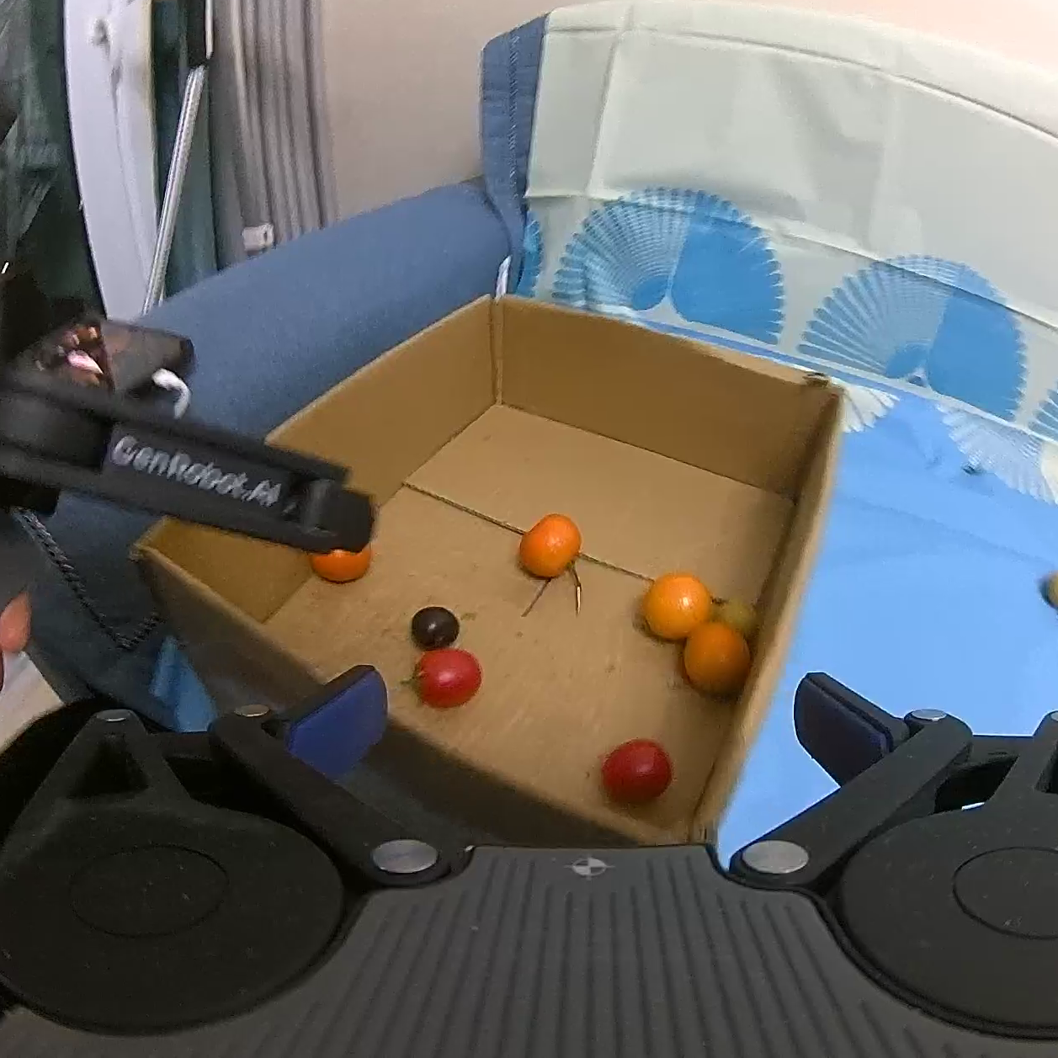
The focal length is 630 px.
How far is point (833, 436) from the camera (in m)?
0.357
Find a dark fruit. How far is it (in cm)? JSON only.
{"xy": [436, 626], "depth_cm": 33.2}
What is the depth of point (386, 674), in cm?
32.8
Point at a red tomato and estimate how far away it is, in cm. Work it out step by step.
Pixel: (637, 771)
Opposite edges: (602, 771), (672, 771)
Apparent span = 672 − 602 = 70 px
Actual span ≈ 3.2 cm
Distance from the camera = focal length × actual span ÷ apparent span = 630 × 3.2 ÷ 70 = 28.8 cm
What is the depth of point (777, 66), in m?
0.526
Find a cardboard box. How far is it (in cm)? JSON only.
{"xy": [683, 455], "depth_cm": 49.0}
